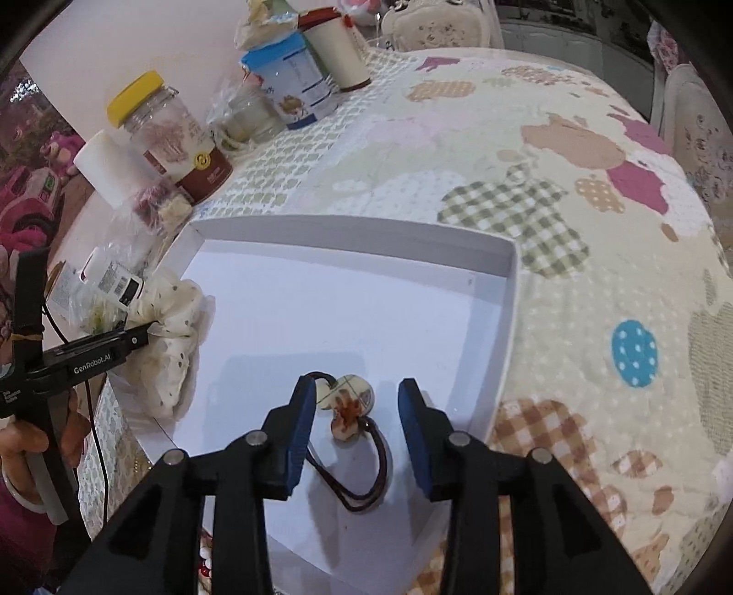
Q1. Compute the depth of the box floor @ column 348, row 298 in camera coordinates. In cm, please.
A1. 18.3 cm

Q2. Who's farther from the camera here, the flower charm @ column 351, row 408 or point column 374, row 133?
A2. point column 374, row 133

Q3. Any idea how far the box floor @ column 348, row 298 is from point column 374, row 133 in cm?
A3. 23.6 cm

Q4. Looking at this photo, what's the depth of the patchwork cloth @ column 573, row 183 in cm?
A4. 16.1 cm

